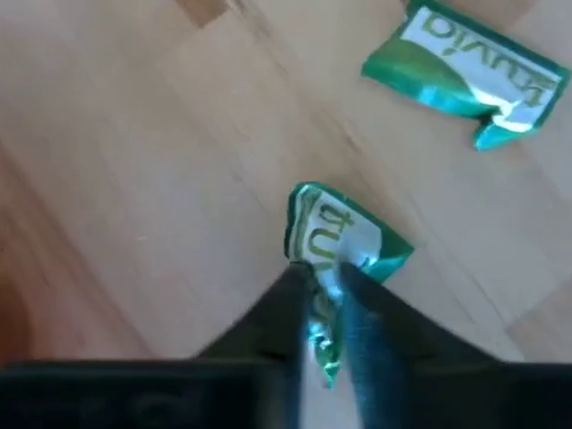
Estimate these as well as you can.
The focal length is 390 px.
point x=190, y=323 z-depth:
10.9 centimetres
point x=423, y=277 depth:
10.7 centimetres
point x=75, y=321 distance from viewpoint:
11.1 centimetres
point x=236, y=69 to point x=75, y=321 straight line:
8.7 centimetres
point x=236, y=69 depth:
11.6 centimetres
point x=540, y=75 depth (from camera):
10.5 centimetres
